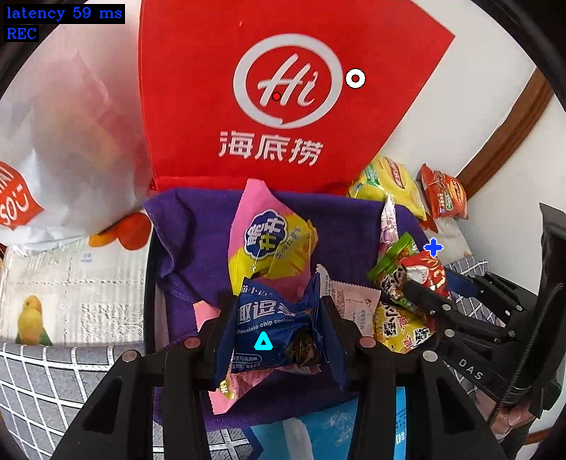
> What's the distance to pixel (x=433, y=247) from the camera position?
about 12.3 inches
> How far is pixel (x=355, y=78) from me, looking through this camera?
about 4.9 inches
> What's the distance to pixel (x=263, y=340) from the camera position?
about 3.8 inches
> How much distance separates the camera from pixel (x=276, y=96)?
about 5.4 inches
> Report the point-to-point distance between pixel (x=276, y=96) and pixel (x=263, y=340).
about 6.4 inches
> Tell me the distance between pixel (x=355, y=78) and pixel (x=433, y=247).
about 12.4 inches
